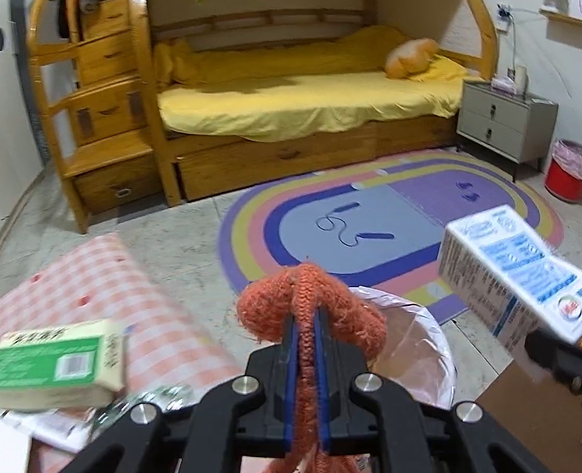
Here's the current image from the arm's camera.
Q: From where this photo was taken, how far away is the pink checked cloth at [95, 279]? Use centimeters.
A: ~35.0 cm.
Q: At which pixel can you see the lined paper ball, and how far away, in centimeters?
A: Not in this picture.
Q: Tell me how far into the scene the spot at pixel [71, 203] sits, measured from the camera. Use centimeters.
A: ~115.4 cm.
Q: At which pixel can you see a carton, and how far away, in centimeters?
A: [514, 279], 13.8 cm
